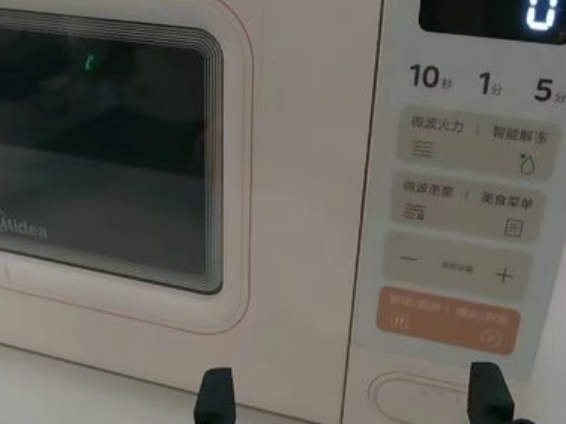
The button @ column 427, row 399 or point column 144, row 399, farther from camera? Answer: Point column 144, row 399 is the more distant one.
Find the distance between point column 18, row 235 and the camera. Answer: About 32.0 centimetres from the camera.
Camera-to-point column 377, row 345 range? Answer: Its depth is about 26.6 centimetres.
